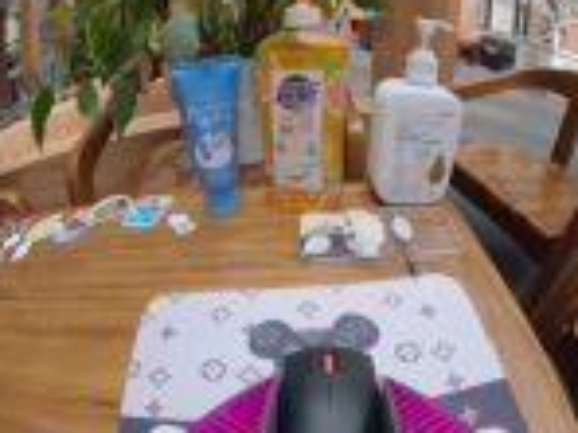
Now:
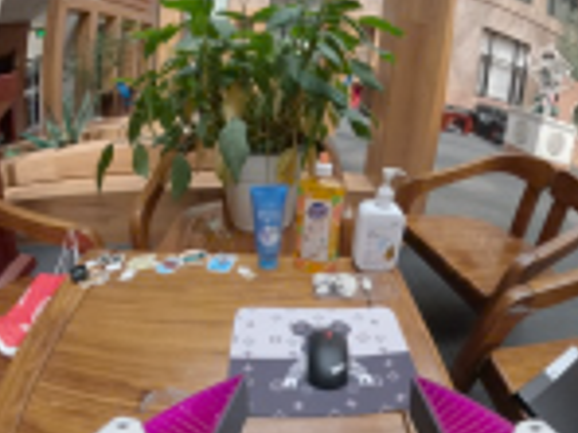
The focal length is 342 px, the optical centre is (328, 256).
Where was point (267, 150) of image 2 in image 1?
[236, 52]
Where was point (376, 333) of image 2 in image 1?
[435, 339]
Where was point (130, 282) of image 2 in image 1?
[21, 263]
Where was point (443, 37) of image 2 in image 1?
out of view
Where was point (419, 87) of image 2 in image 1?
out of view
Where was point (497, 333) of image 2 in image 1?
out of view
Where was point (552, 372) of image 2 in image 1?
out of view
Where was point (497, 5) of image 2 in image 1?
out of view
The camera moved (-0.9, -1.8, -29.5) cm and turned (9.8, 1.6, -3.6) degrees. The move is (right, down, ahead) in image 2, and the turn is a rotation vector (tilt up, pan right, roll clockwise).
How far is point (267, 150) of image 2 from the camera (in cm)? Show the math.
Match in image 1: (236, 52)
Lens distortion: too large to triangulate
Estimated depth ≈ 96.7 cm
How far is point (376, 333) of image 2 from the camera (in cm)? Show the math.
Match in image 1: (435, 339)
Lens distortion: too large to triangulate
Estimated depth ≈ 51.1 cm
